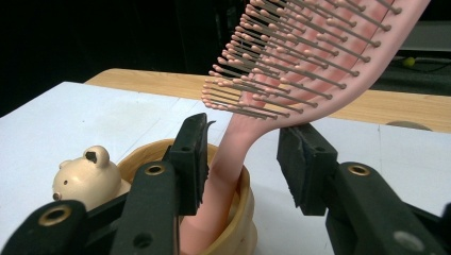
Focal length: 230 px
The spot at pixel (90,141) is 0.0cm above the table.
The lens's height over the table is 16.0cm.
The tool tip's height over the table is 8.4cm.
